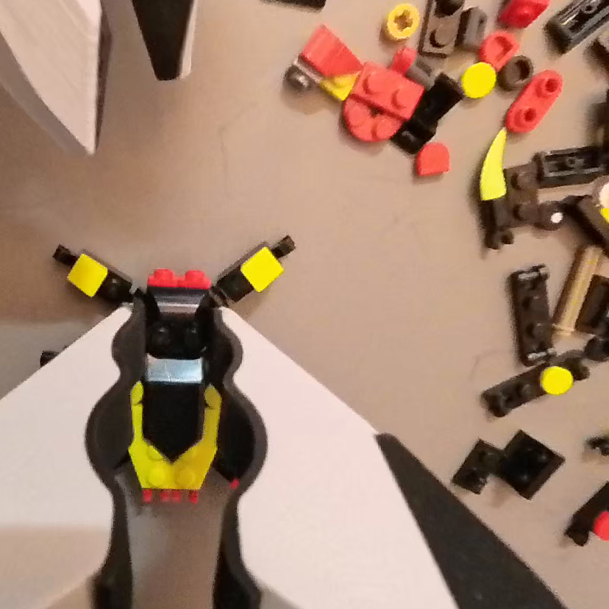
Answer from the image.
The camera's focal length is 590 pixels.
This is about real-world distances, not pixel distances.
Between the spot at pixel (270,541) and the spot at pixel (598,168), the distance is 14.6 centimeters.
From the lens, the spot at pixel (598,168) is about 18.0 centimeters away.
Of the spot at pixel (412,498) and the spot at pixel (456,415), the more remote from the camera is the spot at pixel (456,415).
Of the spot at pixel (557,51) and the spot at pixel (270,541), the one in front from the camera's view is the spot at pixel (270,541).
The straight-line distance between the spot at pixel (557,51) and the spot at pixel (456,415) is 10.0 centimeters.
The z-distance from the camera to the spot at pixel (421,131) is 16.7 centimeters.
